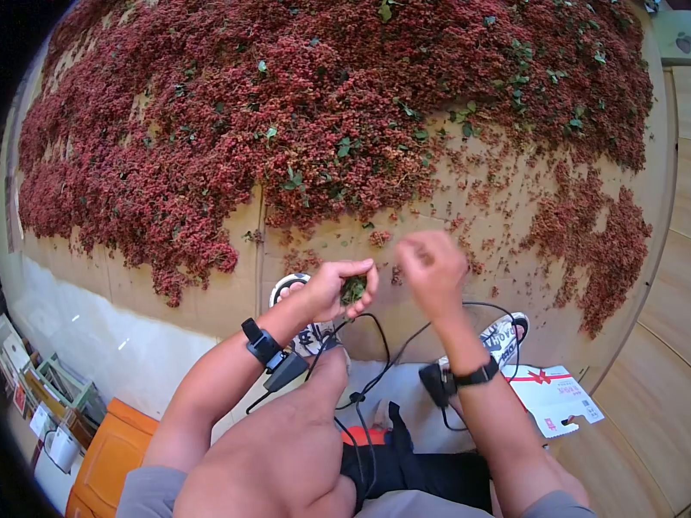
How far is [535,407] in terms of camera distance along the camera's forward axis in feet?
1.46

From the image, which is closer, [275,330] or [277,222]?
[275,330]

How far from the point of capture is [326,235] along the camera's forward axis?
1.605 ft

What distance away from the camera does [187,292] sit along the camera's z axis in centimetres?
52.9

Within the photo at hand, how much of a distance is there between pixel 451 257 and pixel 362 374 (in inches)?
15.63

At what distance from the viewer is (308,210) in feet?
1.49

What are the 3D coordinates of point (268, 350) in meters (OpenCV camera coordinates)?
(-0.106, 0.121, 0.333)

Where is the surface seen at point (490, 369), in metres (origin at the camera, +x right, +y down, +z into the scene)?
(0.188, 0.147, 0.292)

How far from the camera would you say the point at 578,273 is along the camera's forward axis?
1.624 feet

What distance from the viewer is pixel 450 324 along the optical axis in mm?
319

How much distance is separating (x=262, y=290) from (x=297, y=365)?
0.700 ft

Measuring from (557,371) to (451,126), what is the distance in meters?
0.81

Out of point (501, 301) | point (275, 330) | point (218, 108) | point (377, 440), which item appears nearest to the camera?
point (275, 330)

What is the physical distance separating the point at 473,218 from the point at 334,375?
0.40 m

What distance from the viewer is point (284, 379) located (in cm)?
33.3

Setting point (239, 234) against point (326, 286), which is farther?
point (239, 234)

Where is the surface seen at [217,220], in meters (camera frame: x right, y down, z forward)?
(-0.249, -0.075, 0.466)

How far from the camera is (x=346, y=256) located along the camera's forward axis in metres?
0.50

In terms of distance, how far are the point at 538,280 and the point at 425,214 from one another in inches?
13.56

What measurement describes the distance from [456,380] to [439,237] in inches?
7.91

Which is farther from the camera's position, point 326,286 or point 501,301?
point 501,301

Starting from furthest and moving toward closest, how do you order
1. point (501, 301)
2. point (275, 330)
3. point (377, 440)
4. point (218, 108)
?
1. point (501, 301)
2. point (377, 440)
3. point (218, 108)
4. point (275, 330)

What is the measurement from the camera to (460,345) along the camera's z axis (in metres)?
0.31
